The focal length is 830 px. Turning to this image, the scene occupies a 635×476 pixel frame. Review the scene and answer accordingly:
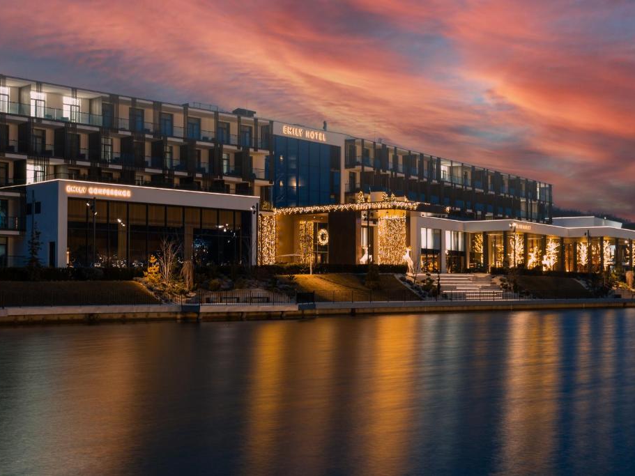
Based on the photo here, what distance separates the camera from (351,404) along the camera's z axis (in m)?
15.0

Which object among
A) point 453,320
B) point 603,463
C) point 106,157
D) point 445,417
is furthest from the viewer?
point 106,157

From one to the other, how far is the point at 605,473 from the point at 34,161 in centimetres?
6511

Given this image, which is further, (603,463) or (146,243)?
(146,243)

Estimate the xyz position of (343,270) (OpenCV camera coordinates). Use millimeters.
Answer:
(2217, 2746, 69679)

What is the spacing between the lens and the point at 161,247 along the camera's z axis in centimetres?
6808

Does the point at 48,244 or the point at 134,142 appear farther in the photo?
the point at 134,142

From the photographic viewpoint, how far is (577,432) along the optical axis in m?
12.7

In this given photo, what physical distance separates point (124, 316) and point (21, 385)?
25.1m

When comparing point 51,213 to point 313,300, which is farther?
point 51,213

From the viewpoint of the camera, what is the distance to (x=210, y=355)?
24.0 meters

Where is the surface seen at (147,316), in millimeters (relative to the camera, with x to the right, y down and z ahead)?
(-8907, 4126, 43371)

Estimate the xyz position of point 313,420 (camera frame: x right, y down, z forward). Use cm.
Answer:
(-7, 295, 1342)

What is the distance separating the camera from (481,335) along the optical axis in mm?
33066

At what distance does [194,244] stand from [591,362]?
169 feet

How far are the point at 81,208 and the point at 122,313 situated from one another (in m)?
23.3

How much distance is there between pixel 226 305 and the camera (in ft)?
150

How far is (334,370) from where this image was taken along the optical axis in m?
20.3

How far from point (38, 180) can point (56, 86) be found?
9698 millimetres

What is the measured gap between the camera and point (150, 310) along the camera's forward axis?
143ft

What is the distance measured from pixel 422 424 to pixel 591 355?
13.4 metres

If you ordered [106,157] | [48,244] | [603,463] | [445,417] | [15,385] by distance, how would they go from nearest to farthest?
[603,463], [445,417], [15,385], [48,244], [106,157]

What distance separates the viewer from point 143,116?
79.4 m
